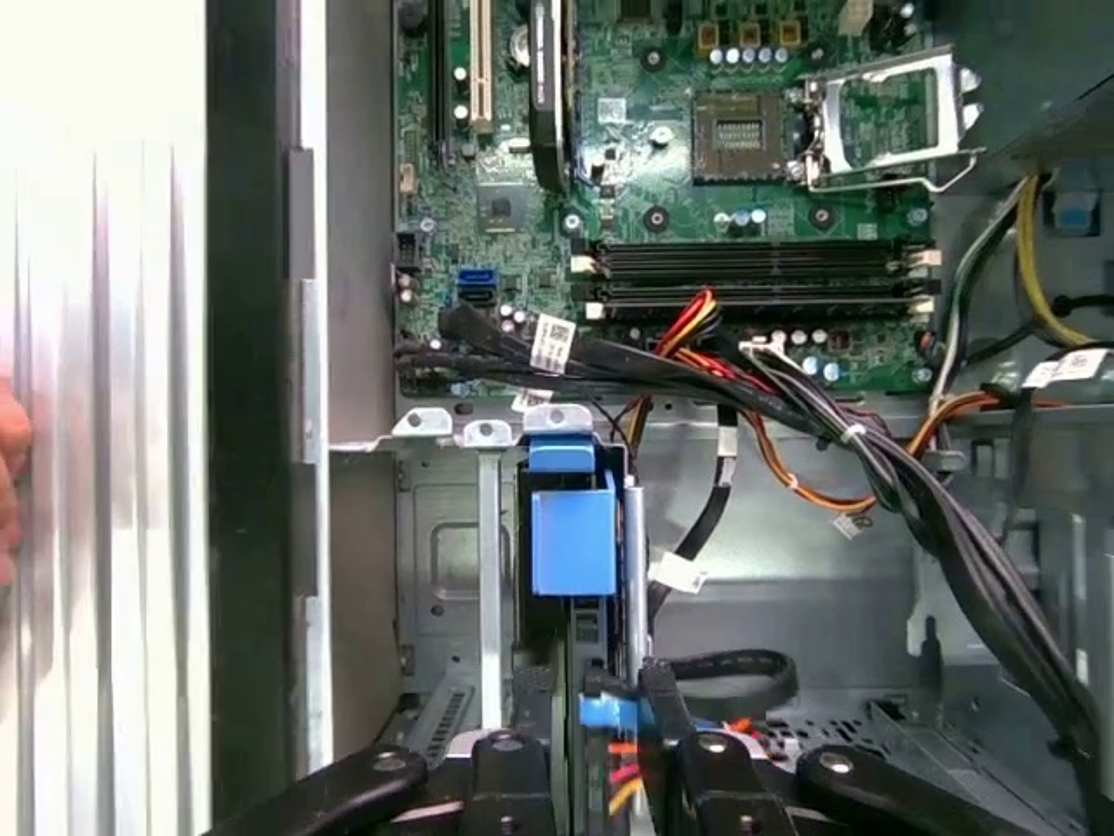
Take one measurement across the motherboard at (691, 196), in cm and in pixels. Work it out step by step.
Physical size ≈ 24.2 cm
Edge pixels: (397, 196), (930, 196)
Apparent size = 930 − 397 = 533 px
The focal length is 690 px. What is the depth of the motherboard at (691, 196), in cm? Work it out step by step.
Depth = focal length × physical size / apparent size = 690 × 24.2 / 533 = 31.3 cm
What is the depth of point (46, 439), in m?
0.339
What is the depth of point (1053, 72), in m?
0.243
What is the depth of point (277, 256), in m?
0.161
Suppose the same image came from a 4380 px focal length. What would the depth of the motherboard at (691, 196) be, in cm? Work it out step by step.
Depth = focal length × physical size / apparent size = 4380 × 24.2 / 533 = 198.9 cm
